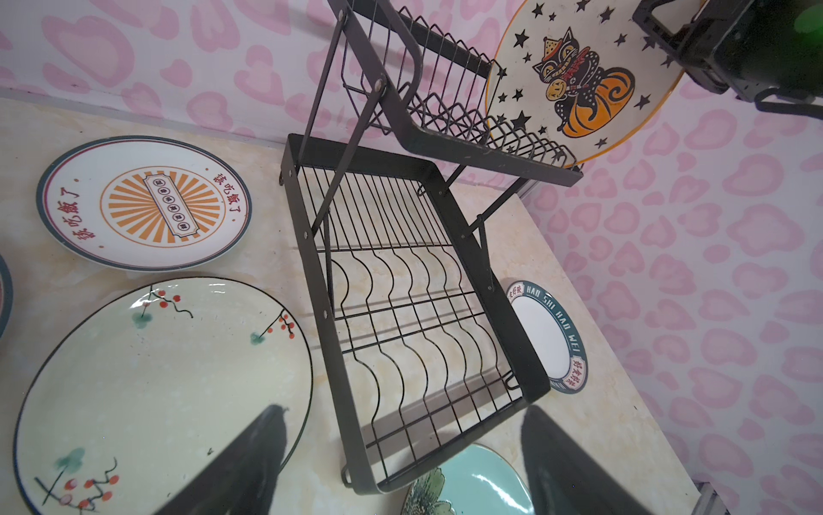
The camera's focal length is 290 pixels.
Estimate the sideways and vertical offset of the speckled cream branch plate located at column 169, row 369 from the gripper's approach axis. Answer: 8.0 inches left, 4.4 inches down
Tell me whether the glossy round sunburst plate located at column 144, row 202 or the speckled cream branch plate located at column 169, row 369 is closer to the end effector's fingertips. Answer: The speckled cream branch plate
